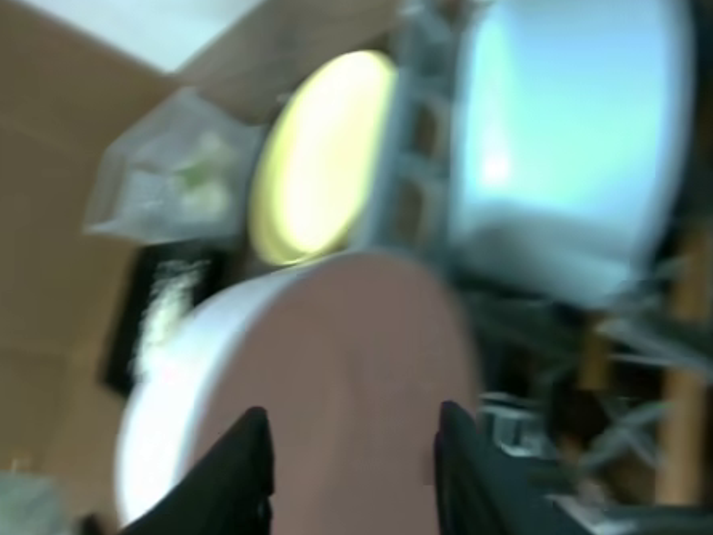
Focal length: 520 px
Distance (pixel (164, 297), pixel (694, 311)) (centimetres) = 61.8
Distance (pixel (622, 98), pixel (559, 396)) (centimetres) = 13.4
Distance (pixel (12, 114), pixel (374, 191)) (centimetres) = 96.7
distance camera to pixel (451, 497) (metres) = 0.081
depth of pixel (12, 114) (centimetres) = 91.1
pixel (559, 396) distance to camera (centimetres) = 22.3
